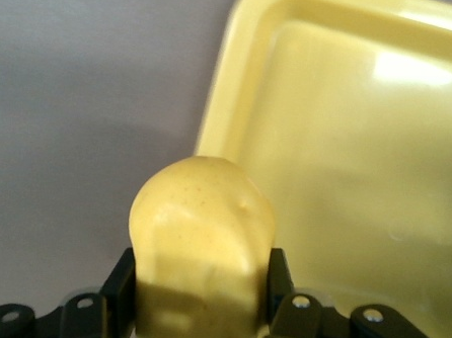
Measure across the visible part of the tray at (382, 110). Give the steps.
True span ~ 19.8 cm
Edges: (352, 308), (432, 0)
Span in pixels = sqrt((432 - 352)**2 + (308 - 0)**2) = 318 px
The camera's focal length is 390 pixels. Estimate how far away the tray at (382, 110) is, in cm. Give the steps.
Distance = focal length * true span / span in pixels = 390 * 19.8 / 318 = 24.3 cm
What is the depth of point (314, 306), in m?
0.114
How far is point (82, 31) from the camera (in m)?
0.255
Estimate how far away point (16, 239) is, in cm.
29.1
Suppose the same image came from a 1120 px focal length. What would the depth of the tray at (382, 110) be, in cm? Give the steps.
Distance = focal length * true span / span in pixels = 1120 * 19.8 / 318 = 69.7 cm
